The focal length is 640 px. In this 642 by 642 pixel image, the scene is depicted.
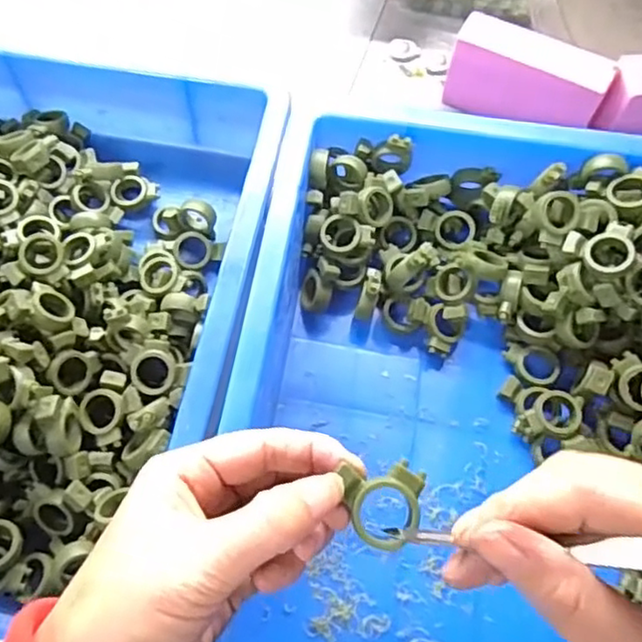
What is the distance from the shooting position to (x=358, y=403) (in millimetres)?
423

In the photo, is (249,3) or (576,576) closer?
(576,576)

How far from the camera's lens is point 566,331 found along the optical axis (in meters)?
0.41

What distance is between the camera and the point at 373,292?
41.8cm

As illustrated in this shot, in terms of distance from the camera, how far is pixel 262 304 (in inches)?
14.36

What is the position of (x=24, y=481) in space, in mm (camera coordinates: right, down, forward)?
(-177, 95, 376)

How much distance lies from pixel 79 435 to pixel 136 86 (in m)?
0.25

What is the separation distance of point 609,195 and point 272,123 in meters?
0.22

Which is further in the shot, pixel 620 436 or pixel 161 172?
pixel 161 172

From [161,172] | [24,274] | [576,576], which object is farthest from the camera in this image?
[161,172]

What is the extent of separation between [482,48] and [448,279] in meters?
0.17

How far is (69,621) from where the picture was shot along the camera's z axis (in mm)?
232

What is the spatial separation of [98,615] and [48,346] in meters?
0.18

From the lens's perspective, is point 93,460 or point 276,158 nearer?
point 93,460

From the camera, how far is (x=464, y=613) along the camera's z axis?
14.74 inches

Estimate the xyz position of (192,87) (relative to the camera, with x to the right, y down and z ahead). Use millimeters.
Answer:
(-93, -168, 447)

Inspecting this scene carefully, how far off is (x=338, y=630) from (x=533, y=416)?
166 mm

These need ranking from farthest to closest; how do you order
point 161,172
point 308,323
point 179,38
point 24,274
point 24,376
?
point 179,38
point 161,172
point 308,323
point 24,274
point 24,376

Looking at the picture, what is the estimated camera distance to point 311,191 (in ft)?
1.39

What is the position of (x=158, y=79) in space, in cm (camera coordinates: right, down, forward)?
(-11.7, -17.4, 44.2)

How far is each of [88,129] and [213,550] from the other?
1.213 feet

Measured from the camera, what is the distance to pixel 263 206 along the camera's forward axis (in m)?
0.39

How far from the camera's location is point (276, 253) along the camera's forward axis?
0.38 meters
